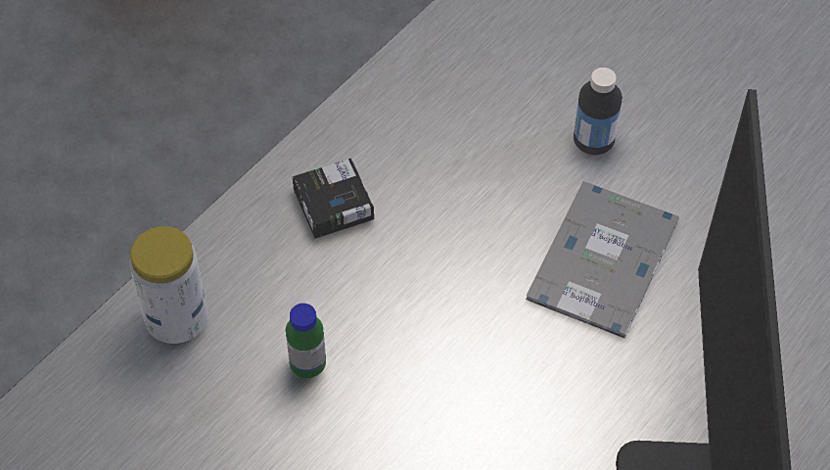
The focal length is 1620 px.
[request] I'd like the distance from the camera to the jar seen at [168, 284]. [meters] No need to be exact.
[reply] 1.8 m
[request] Estimate the distance between the camera and the bottle seen at [305, 342]. [meters] No need to be exact.
[reply] 1.8 m
[request] For this image, determine the depth of the book seen at [603, 258]. [meters] No need to be exact.
[reply] 2.0 m
[request] For this image, is the spot at [291, 365] less than 4 m away from the camera? (yes/no)
[reply] yes
[request] What's the distance between the book seen at [603, 258] and the bottle seen at [305, 342] (meters)? No need to be exact.
[reply] 0.4 m
[request] Tell me the distance from the viewpoint to the box seen at [333, 198]. [meters] No need to be exact.
[reply] 2.0 m
[request] Distance, the jar seen at [168, 284] to the box seen at [333, 198] (meters)? No need to be exact.
[reply] 0.3 m
[request] please estimate depth for the spot at [357, 322]
[meters] No need to be exact.
[reply] 1.9 m
